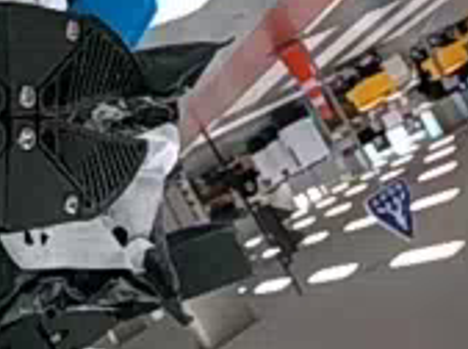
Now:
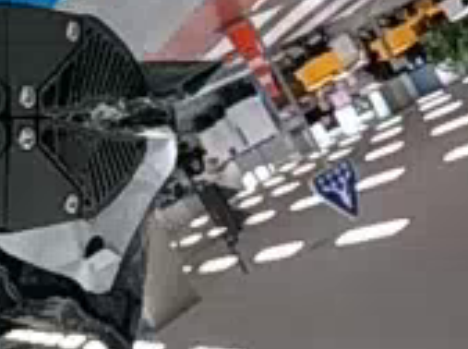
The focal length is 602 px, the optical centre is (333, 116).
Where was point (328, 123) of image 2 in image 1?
[379, 143]
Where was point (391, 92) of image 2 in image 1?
[443, 112]
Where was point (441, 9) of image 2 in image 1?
out of view
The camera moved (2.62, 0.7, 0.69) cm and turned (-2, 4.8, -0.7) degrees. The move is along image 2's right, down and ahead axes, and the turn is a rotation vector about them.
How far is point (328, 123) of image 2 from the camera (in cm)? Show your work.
In image 1: (379, 143)
Lens distortion: small
Corrected for the turn = (379, 143) rotated by (2, -4.8, 0.7) degrees = (328, 122)
Shift in y = 122 - 123 = -1 px, too small to triangulate
Depth by eye ~ 835.1 cm
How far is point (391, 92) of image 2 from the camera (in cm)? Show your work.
In image 1: (443, 112)
Lens distortion: small
Corrected for the turn = (443, 112) rotated by (2, -4.8, 0.7) degrees = (392, 92)
Shift in x = 392 - 391 = 1 px, too small to triangulate
Depth by eye ~ 861.8 cm
